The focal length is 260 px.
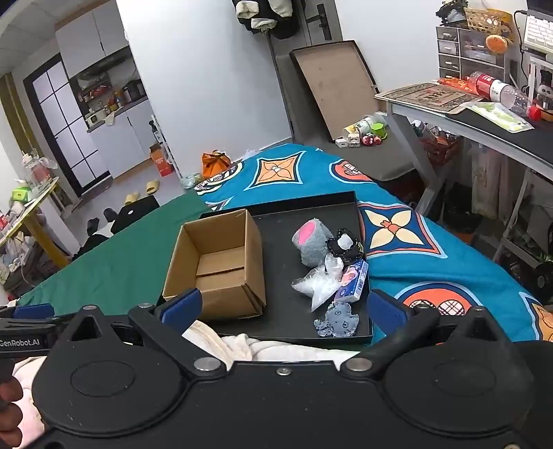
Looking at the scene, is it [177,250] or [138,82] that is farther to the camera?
[138,82]

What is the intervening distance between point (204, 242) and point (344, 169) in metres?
0.438

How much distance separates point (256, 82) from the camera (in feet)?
5.438

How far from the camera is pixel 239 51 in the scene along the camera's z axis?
4.812 ft

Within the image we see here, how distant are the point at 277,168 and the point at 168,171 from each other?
1.778 meters

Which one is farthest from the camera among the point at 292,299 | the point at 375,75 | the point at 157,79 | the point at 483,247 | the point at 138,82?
the point at 138,82

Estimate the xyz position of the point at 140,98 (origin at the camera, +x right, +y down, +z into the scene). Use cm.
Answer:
(-160.4, -143.2, 228.4)

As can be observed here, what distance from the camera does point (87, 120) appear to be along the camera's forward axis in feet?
6.667

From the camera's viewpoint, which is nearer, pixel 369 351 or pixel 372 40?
pixel 369 351

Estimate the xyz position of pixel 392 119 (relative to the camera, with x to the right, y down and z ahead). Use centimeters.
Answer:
(25.1, -25.0, 52.4)

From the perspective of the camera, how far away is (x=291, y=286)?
1.565 feet

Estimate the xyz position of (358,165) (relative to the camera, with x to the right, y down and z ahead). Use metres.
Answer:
(0.239, -0.197, 0.784)

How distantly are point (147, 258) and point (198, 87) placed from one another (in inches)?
52.78

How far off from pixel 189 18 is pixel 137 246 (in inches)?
58.79

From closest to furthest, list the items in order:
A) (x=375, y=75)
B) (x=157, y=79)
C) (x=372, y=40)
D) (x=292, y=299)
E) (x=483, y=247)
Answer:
(x=292, y=299)
(x=483, y=247)
(x=372, y=40)
(x=375, y=75)
(x=157, y=79)

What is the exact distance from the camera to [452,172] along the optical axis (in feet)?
2.665

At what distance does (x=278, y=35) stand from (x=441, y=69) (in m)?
1.086

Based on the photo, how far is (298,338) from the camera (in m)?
0.366

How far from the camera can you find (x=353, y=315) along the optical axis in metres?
0.387

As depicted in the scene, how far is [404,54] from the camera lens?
0.761 metres

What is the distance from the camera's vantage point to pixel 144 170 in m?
2.545

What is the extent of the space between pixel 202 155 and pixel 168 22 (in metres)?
1.028

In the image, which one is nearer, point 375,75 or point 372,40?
point 372,40
